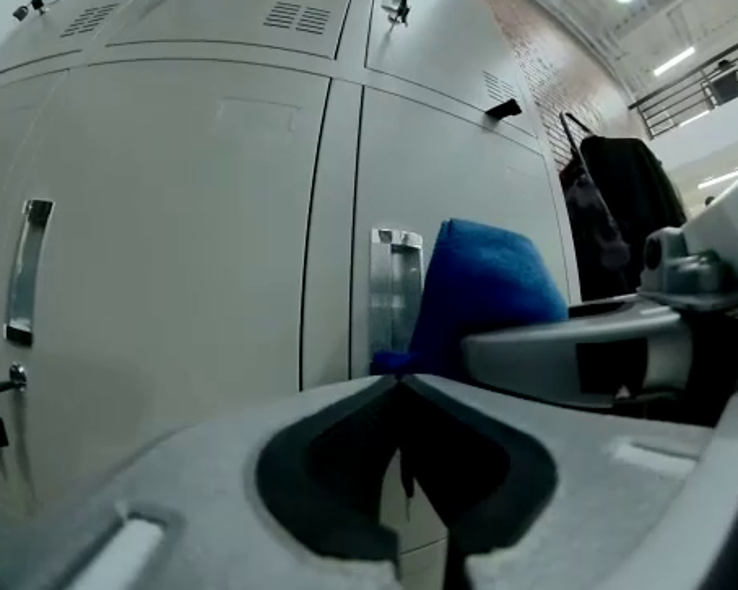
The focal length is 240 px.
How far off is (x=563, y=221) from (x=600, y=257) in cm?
46.8

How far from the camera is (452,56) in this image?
0.227 metres

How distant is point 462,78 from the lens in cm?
22.6

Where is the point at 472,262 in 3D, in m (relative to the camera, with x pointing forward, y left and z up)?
(0.114, -0.051, 0.016)

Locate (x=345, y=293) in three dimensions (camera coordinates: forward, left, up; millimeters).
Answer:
(167, 16, 1)

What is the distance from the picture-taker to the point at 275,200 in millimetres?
157

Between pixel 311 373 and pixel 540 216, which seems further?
pixel 540 216

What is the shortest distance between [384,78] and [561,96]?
2.067 meters

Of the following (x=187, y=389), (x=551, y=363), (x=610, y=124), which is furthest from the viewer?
(x=610, y=124)

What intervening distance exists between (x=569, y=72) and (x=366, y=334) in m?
3.083

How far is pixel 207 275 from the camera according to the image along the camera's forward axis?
143 millimetres

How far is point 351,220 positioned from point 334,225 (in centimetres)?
1.4

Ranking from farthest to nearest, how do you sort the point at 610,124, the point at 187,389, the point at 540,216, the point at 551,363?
the point at 610,124 > the point at 540,216 > the point at 187,389 > the point at 551,363

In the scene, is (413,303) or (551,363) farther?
(413,303)

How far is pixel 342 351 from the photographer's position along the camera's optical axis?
0.163m

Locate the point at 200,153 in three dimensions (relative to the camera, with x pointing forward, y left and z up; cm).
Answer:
(14.3, 12.4, 9.6)

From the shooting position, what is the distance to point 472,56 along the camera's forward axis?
240 millimetres

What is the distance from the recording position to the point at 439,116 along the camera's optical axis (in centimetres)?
20.6

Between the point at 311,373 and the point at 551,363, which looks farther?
the point at 311,373

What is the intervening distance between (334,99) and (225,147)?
0.100 metres

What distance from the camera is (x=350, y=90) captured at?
0.588ft

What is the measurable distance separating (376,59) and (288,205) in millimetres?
198

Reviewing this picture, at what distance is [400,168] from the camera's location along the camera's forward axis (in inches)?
7.35
